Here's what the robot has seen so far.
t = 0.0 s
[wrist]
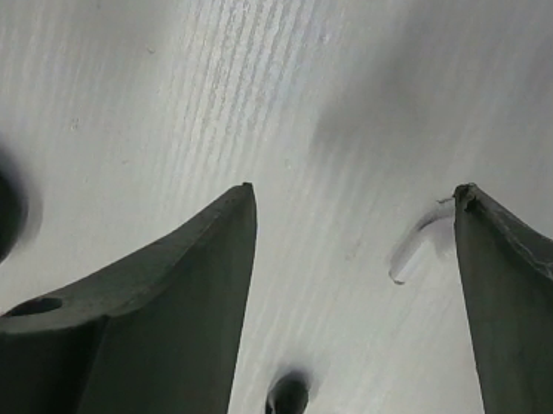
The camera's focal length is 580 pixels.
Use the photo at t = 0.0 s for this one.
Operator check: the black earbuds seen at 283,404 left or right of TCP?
left
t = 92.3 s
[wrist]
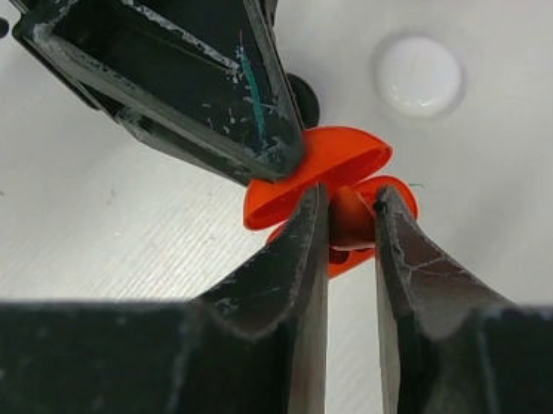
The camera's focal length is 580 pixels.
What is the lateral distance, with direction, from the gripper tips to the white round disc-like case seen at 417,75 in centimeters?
3.5 centimetres to the right
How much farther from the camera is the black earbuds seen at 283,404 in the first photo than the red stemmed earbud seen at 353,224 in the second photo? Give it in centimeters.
5.9 centimetres
